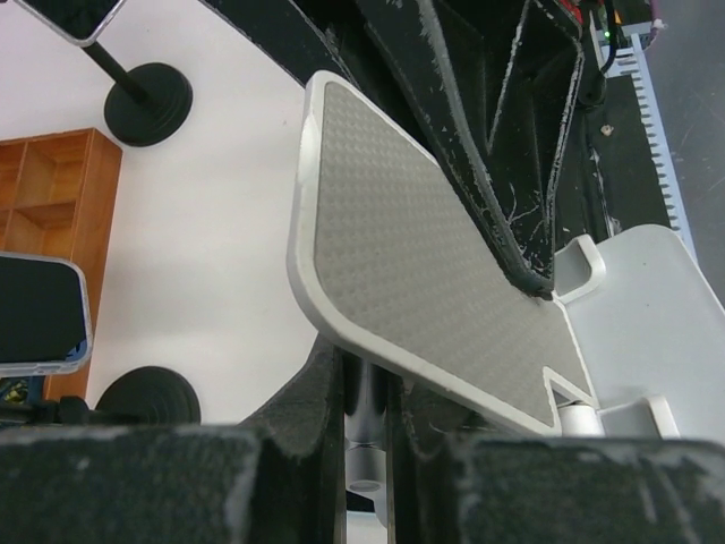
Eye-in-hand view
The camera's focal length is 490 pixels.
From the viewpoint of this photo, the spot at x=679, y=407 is 10.7 cm away.
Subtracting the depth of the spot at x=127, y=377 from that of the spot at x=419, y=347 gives -41.3 cm.
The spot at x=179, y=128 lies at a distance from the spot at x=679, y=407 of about 59.8 cm.
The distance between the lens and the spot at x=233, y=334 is 49.4 cm.
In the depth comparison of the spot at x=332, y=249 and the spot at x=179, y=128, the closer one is the spot at x=332, y=249.
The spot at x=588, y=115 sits 48.0 cm from the camera.
